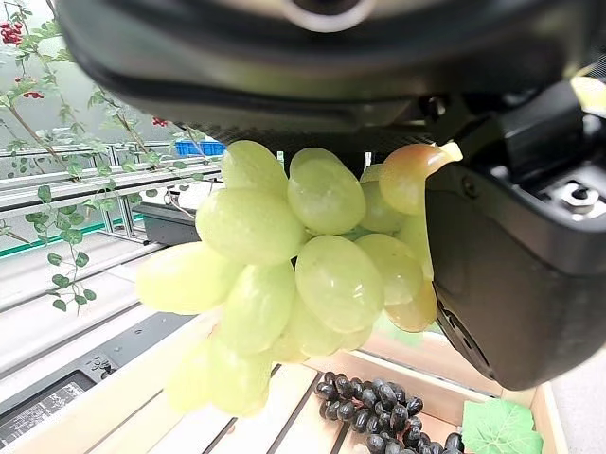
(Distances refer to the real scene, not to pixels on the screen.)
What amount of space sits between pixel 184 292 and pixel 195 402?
0.119 ft

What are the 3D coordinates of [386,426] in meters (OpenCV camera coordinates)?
(0.084, 0.227, 0.339)

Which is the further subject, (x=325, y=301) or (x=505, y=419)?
(x=505, y=419)

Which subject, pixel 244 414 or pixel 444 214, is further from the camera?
pixel 244 414

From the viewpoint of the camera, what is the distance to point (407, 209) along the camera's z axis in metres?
0.09

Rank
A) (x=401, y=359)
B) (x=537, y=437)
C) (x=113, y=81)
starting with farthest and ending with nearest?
(x=401, y=359), (x=537, y=437), (x=113, y=81)

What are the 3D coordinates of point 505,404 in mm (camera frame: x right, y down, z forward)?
(212, 191, 320)

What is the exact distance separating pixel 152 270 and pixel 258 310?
0.03 meters

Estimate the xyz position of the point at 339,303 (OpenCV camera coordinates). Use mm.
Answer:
(6, 17, 71)

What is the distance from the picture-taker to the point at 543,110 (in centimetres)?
4.8

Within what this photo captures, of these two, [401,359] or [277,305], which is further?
[401,359]

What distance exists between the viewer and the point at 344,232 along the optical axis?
88 mm

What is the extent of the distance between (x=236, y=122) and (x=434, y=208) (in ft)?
0.17

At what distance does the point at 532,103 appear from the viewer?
0.05 meters

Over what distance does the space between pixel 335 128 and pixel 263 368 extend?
0.07 m

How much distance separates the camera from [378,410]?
362 millimetres

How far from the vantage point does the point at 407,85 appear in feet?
0.16

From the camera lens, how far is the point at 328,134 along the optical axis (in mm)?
82

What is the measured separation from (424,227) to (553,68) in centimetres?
5.0

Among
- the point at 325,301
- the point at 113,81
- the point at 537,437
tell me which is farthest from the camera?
the point at 537,437

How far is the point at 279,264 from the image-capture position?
84 millimetres

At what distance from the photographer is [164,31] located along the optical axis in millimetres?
42
